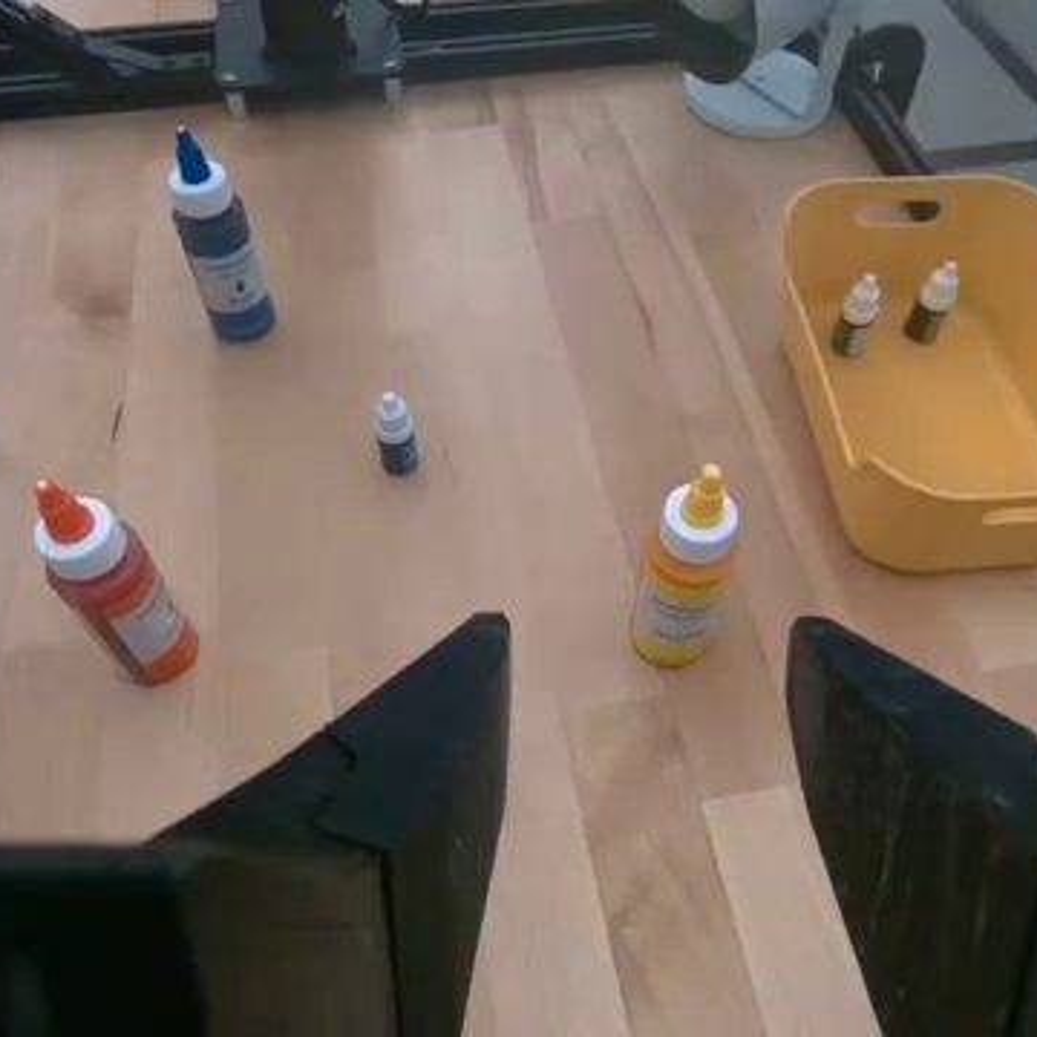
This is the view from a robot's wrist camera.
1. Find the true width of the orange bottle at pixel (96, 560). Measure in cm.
3.2 cm
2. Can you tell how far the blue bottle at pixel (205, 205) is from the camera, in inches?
17.5 in
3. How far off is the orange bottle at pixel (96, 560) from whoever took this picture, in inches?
12.9 in
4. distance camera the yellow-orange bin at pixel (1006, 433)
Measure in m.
0.485 m
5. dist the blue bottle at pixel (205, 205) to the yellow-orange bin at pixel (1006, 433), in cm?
41.7 cm
